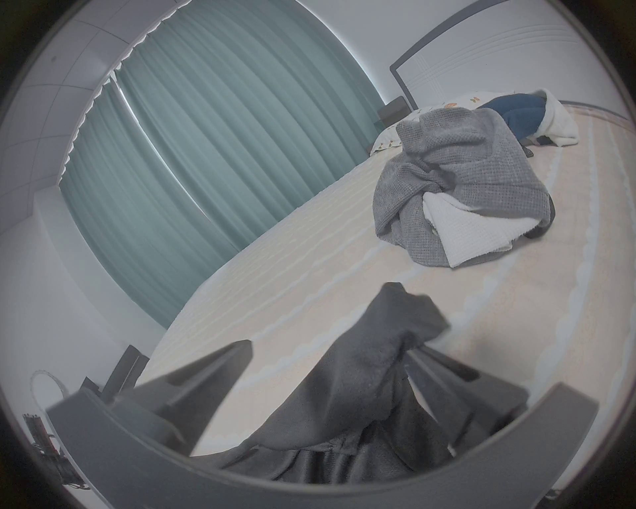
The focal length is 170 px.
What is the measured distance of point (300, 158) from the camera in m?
1.167

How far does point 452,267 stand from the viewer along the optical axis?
0.471ft

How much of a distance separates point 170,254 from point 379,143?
74.98 inches

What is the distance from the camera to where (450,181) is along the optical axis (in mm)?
142

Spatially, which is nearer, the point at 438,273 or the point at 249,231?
the point at 438,273

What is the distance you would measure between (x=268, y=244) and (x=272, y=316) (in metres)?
0.481

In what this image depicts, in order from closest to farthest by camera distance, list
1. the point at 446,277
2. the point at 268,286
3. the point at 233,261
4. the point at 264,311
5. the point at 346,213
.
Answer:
the point at 446,277 < the point at 264,311 < the point at 268,286 < the point at 346,213 < the point at 233,261

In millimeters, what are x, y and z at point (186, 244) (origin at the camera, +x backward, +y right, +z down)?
(-1293, -1160, -87)

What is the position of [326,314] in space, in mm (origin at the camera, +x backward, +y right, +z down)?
(-205, 11, 74)

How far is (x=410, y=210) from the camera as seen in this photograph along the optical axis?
0.621 ft

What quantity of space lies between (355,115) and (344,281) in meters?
1.456

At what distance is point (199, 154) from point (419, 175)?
57.77 inches

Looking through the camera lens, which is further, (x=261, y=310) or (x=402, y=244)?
(x=261, y=310)

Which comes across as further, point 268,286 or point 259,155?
point 259,155

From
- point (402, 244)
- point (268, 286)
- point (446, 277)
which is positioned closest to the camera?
point (446, 277)

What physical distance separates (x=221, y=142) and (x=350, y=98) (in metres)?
1.045

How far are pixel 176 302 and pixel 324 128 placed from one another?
2203 millimetres

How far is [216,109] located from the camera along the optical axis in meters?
0.900

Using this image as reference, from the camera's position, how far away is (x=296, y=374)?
158mm

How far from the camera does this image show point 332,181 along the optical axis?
4.170ft

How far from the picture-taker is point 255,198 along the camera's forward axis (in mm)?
1238

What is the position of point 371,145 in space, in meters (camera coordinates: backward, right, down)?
(-1.167, 0.416, -0.847)

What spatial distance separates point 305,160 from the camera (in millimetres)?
1179
